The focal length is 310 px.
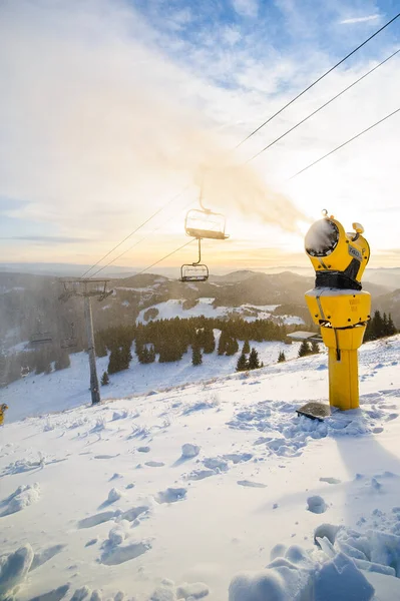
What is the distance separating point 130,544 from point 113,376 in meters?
47.7

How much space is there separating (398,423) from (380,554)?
302cm

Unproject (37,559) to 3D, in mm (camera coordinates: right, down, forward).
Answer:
(-1330, 2123, 2541)

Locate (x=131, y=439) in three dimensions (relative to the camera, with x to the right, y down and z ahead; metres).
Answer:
(-1.20, 2.45, 5.47)

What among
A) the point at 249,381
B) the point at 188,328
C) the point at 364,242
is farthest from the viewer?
the point at 188,328

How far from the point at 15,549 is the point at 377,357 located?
11864 millimetres

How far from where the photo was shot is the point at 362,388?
22.9ft

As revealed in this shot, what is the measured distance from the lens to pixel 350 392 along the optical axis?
17.8 ft

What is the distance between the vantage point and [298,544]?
2.30 m

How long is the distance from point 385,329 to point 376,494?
154ft

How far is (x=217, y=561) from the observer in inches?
90.2

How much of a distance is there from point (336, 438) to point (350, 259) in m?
2.84

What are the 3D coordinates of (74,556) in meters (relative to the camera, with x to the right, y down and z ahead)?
(-1.02, 2.08, 2.52)

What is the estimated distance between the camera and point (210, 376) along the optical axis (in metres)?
39.7

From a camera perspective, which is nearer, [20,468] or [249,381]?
[20,468]

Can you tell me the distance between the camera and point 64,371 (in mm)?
54656

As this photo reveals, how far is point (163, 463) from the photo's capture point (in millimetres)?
4215

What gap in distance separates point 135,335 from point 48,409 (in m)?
25.8

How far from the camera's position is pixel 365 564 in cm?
202

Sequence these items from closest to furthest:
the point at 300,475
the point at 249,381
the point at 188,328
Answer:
the point at 300,475 < the point at 249,381 < the point at 188,328

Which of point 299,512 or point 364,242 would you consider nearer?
point 299,512

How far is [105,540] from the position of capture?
105 inches

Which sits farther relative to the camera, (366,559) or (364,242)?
(364,242)
